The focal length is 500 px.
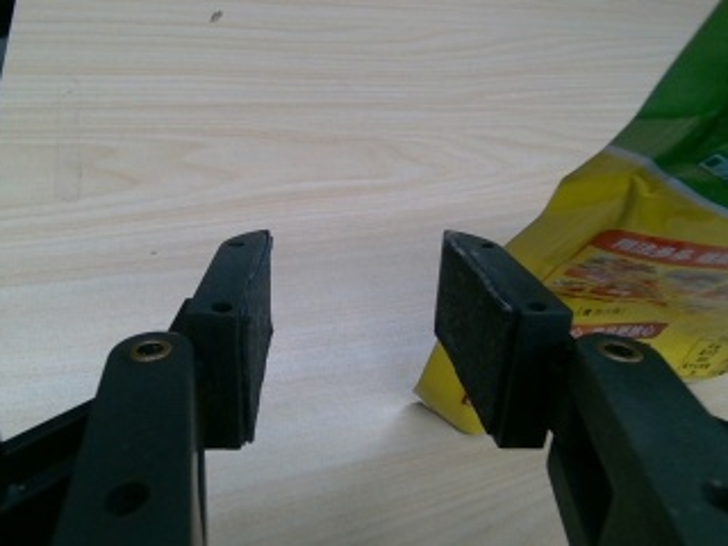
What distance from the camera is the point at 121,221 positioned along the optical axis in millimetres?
189

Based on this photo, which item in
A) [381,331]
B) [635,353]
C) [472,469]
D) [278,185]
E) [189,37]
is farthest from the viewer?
[189,37]

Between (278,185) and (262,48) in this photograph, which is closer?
(278,185)

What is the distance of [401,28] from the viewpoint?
34.1cm

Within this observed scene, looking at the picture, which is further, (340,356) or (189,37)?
(189,37)

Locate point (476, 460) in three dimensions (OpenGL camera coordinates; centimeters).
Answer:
(3.6, -6.1, -16.4)

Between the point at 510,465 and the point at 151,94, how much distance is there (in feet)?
0.756

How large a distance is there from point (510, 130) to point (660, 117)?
8.90 inches

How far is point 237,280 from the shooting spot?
0.087 m

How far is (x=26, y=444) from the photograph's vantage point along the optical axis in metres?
0.061

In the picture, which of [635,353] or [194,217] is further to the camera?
[194,217]

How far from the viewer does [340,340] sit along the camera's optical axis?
180mm

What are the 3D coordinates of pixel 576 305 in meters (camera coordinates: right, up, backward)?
(0.055, -0.009, -0.133)

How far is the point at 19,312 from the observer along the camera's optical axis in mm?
158

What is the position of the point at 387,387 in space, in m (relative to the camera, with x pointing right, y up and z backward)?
(0.008, -0.040, -0.172)

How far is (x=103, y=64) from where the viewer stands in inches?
9.73

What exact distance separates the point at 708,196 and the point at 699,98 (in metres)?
0.022

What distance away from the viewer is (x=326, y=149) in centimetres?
24.4

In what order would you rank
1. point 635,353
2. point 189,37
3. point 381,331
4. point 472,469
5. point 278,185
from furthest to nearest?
point 189,37 → point 278,185 → point 381,331 → point 472,469 → point 635,353

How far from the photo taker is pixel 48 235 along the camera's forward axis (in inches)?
7.02

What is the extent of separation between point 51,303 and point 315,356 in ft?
0.307

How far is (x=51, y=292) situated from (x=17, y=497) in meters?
0.129

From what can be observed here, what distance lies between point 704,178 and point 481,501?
11.4cm
